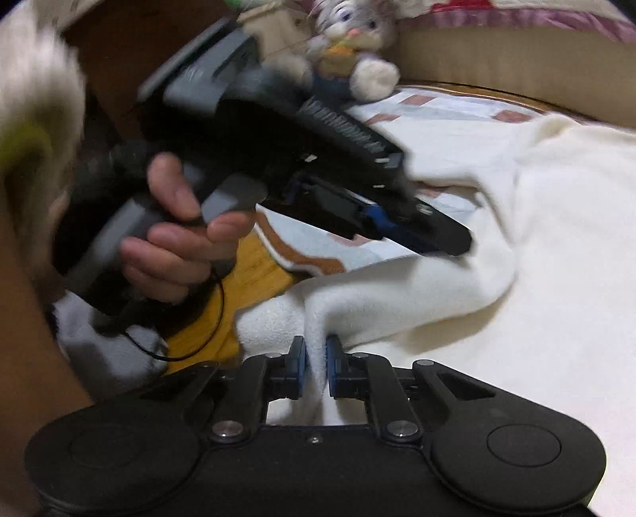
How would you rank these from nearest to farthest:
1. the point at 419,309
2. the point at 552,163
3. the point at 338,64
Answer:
1. the point at 419,309
2. the point at 552,163
3. the point at 338,64

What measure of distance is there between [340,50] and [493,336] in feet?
2.350

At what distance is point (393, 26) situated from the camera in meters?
0.587

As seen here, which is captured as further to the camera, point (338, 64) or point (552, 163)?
point (338, 64)

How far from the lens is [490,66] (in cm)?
47.0

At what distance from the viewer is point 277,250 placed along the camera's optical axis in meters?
0.357

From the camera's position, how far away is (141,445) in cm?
4.6

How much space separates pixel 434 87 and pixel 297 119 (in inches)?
28.17

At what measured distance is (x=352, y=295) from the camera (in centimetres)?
15.1

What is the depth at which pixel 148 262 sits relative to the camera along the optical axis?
14.1cm

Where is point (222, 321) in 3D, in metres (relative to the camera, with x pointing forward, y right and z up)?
(0.327, -0.106, -0.053)

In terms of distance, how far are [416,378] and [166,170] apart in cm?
14.1

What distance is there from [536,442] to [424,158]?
398mm

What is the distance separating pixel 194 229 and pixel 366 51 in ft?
2.503

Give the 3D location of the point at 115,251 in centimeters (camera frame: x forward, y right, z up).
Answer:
(13.7, -11.1, 1.3)

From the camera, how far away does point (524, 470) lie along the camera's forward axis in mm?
36

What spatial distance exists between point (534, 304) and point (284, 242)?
0.280 metres

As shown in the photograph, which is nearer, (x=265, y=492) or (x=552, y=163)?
(x=265, y=492)

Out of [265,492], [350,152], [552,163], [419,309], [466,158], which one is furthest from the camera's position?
[466,158]

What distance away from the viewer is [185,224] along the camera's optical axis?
0.147m

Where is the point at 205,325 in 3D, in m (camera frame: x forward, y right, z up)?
(0.335, -0.131, -0.060)

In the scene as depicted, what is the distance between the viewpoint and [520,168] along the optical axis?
27.5 cm

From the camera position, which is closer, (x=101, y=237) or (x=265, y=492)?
(x=265, y=492)
